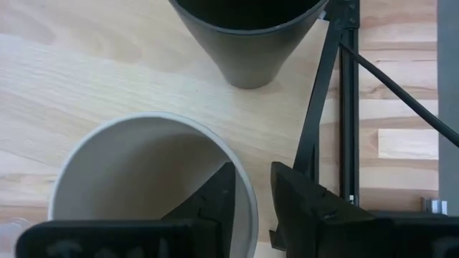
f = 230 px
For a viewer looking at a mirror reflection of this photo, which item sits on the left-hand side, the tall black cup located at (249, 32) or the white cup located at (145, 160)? the tall black cup
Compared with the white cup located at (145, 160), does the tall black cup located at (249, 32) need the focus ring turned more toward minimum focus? yes
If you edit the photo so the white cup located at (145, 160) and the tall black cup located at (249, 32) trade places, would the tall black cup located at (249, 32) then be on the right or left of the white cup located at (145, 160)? left
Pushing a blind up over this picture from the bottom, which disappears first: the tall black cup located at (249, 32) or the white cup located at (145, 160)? the white cup
